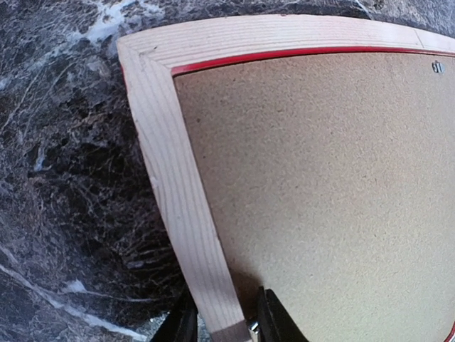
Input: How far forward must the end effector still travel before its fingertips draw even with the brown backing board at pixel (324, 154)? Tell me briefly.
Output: Roughly 1.3 in ahead of the tips.
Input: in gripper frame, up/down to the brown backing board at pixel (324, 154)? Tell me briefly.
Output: 2.1 in up in the wrist view.
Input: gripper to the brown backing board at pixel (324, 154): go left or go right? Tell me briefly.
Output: Right.
